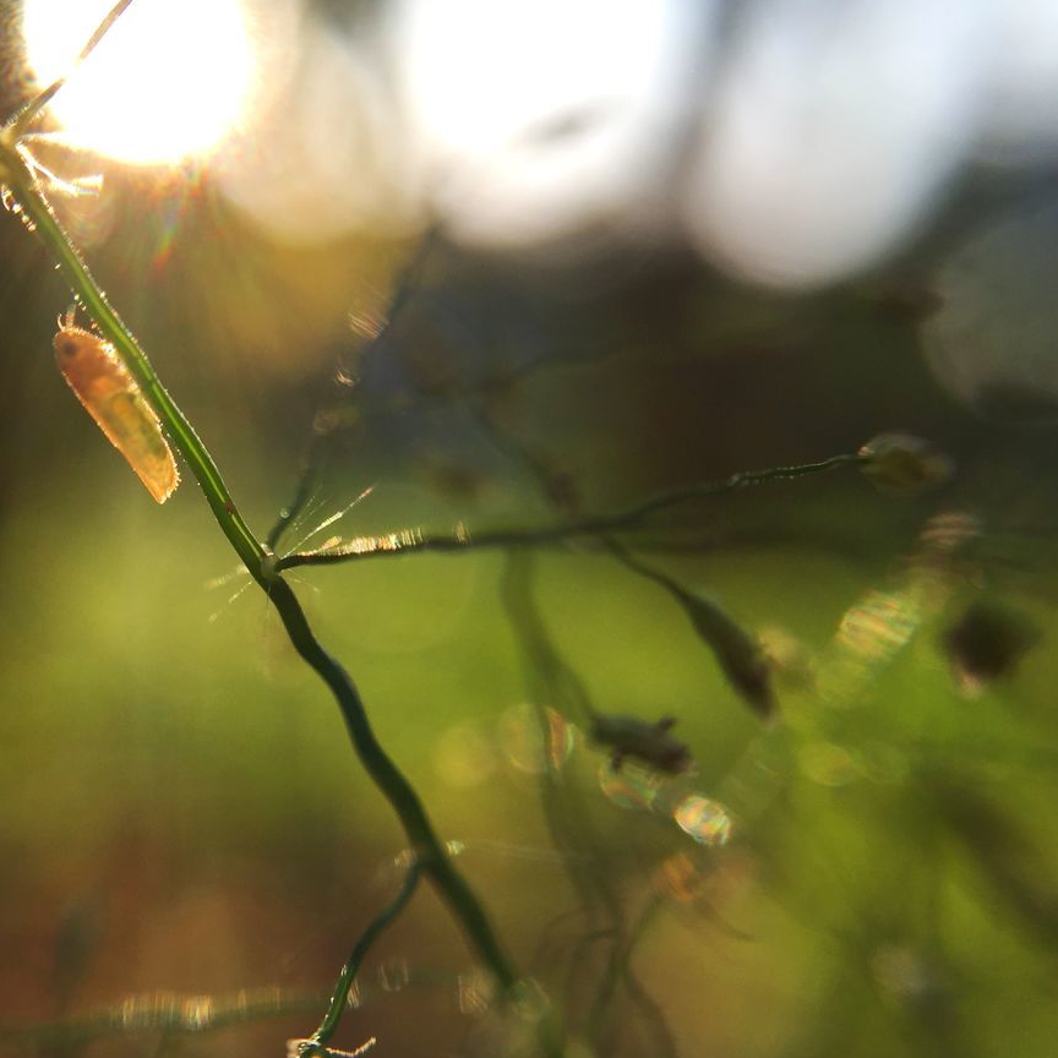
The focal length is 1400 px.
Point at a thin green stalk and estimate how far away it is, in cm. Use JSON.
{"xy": [560, 528], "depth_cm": 2.9}
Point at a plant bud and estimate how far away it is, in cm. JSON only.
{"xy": [904, 464], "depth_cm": 3.3}
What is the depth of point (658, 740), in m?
0.035
